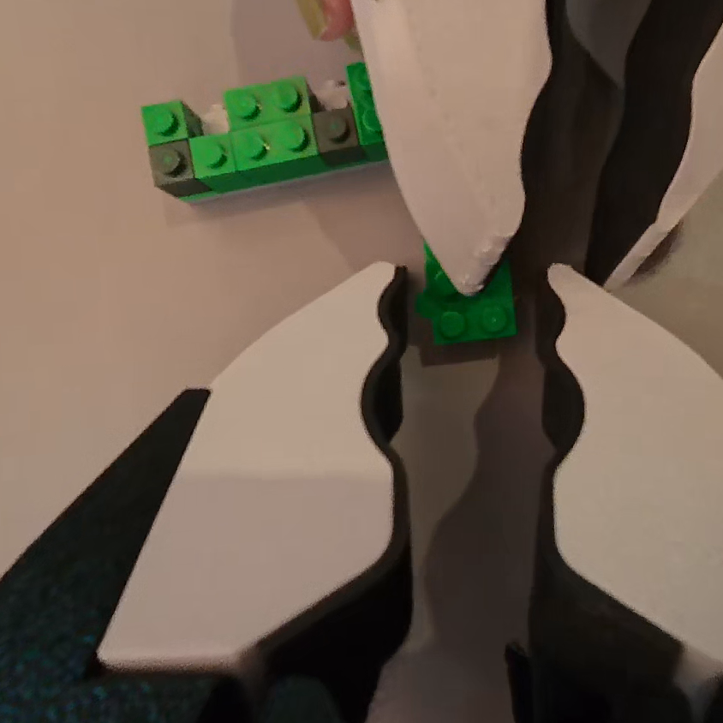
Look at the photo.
> Let me check the distance from the partial green build at [263, 140] to the small green lego assembly at [472, 318]. [inches] A rough figure will do.
2
> Please report the distance between the lens and the partial green build at [263, 140]. [inches] A rough figure will do.
5
> Let me know the depth of the point at [59, 590]. [inches] A rough figure will do.
3
> I'm wondering how far the point at [8, 459] is from the point at [463, 112]. [inches] A rough figure will do.
5
> Which is the far one, the point at [463, 112] or the small green lego assembly at [472, 318]?
small green lego assembly at [472, 318]
> Could you estimate how far the point at [698, 564] is from the camera (inches)? A rough figure will do.
3
> Taking depth into account, what's the distance between the point at [681, 484] and the point at [583, 201] (inches)? A rough figure will do.
3
